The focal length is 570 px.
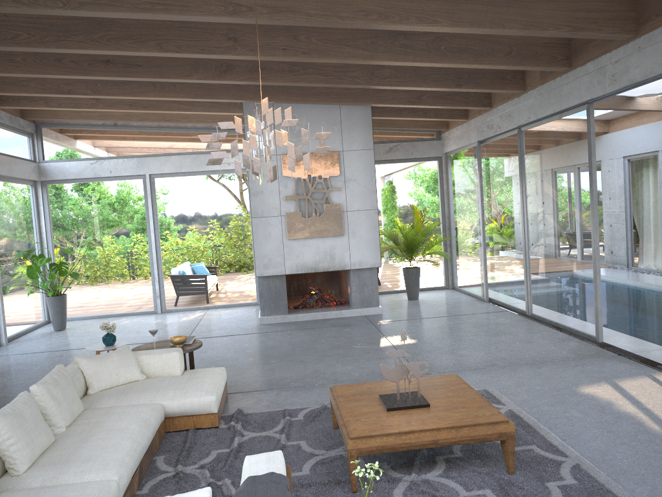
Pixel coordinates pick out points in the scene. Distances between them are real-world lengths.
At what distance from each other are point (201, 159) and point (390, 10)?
22.0 ft

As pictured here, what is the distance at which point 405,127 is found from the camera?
10.9 meters

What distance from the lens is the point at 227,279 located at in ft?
36.9

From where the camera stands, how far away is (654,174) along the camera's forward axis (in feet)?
38.5

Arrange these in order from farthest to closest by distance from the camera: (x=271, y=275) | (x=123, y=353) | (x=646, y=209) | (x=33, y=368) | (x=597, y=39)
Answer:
(x=646, y=209)
(x=271, y=275)
(x=33, y=368)
(x=597, y=39)
(x=123, y=353)

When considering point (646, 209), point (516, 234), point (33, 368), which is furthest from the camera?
point (646, 209)

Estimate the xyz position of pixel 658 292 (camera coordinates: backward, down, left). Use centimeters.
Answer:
(-992, 77, -567)

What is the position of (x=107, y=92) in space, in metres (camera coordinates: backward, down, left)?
(-8.21, -2.23, 3.20)

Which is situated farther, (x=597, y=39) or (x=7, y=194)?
(x=7, y=194)

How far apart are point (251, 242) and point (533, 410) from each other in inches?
295

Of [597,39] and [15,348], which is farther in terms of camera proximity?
[15,348]

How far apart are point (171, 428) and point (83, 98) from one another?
6542 millimetres

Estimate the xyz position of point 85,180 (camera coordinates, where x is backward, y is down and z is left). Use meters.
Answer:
(-10.85, -1.29, 4.64)

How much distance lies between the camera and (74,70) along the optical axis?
277 inches

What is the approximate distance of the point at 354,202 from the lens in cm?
927

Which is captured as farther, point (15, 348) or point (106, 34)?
point (15, 348)

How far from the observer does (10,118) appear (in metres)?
9.69

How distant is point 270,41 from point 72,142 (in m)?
6.35

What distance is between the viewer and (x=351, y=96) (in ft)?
28.1

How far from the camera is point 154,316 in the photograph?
10797mm

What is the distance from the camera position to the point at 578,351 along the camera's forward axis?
6.33 meters

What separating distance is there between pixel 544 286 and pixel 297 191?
3955 mm

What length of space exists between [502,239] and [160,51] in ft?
19.2
